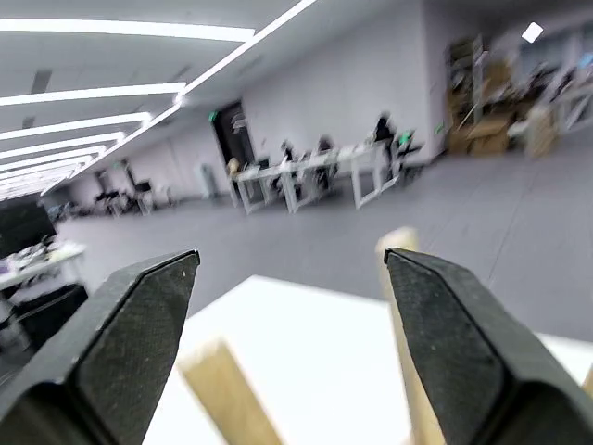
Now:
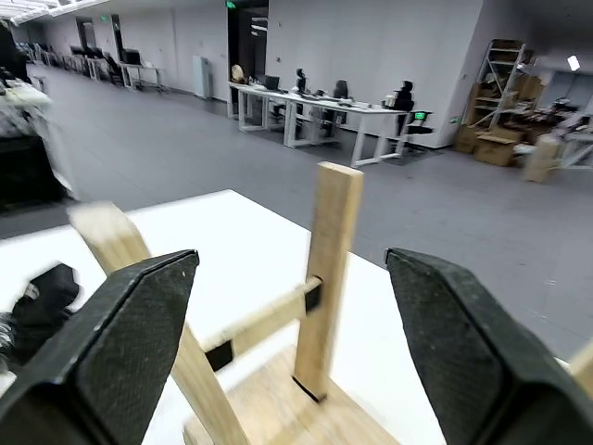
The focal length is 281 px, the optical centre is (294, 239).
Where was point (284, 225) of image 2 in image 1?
[308, 295]
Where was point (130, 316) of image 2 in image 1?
on the gripper
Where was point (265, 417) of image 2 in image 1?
out of view
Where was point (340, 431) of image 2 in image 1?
out of view
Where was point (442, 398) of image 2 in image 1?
on the gripper
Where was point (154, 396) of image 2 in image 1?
on the gripper
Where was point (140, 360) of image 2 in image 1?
on the gripper
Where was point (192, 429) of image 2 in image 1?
out of view
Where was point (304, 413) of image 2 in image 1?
out of view
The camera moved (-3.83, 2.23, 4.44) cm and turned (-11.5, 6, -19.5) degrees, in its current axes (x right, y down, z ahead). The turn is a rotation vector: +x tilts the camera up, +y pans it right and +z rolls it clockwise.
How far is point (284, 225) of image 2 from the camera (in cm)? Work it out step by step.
In image 1: (308, 295)
Lens distortion: small
Corrected for the turn = (308, 295) rotated by (11.5, -6, 19.5) degrees = (269, 235)
Parallax in x = 269 − 284 = -15 px
Pixels from centre = 269 − 294 = -25 px
Depth = (focal length × move right − pixels from centre × move ahead) / parallax = (281 × (-3.83) − (-25) × 4.44) / (-15) = (-1076.23 − (-111)) / (-15) = -965.23 / (-15) = 64.3 cm
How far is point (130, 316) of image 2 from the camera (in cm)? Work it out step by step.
In image 1: it moves with the camera, so can't triangulate
Depth ≈ 6.3 cm
